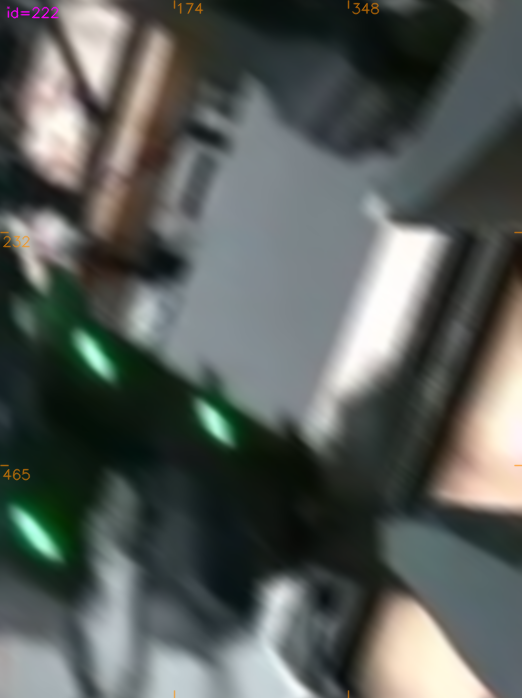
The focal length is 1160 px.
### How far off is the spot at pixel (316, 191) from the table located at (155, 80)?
approx. 286mm

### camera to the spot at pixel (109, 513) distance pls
approx. 474mm

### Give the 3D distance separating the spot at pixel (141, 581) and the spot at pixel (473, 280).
approx. 345mm

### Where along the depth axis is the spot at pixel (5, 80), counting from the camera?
approx. 2308mm

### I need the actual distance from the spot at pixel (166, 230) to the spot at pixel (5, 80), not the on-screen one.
approx. 692mm

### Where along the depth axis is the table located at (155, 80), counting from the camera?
approx. 1638mm

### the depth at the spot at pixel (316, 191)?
approx. 1552mm

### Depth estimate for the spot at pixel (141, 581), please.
approx. 466mm

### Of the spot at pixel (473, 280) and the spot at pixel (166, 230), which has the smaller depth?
the spot at pixel (473, 280)

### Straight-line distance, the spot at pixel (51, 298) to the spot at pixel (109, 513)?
approx. 92mm

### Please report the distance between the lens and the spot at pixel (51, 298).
approx. 481mm

